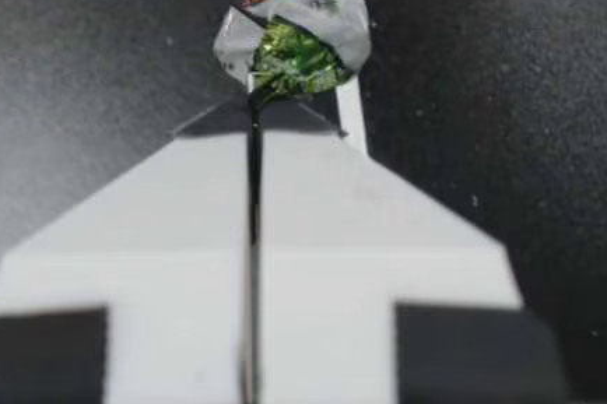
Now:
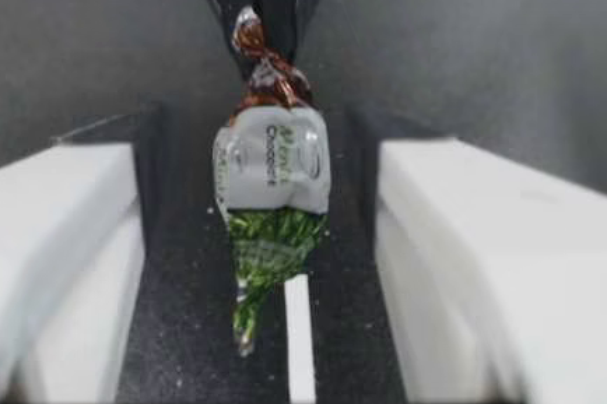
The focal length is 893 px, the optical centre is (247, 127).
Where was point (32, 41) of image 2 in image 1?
out of view
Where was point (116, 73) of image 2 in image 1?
out of view
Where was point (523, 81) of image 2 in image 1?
out of view
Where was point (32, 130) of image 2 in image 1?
out of view
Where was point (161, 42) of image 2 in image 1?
out of view
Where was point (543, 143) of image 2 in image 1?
out of view
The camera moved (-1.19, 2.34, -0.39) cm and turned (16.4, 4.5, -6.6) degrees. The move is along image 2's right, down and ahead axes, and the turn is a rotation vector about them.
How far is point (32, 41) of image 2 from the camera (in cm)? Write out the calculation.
Match in image 1: out of view, so can't triangulate
Depth by eye ≈ 45.0 cm
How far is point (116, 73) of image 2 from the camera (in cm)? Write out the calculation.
Match in image 1: out of view, so can't triangulate
Depth by eye ≈ 43.4 cm
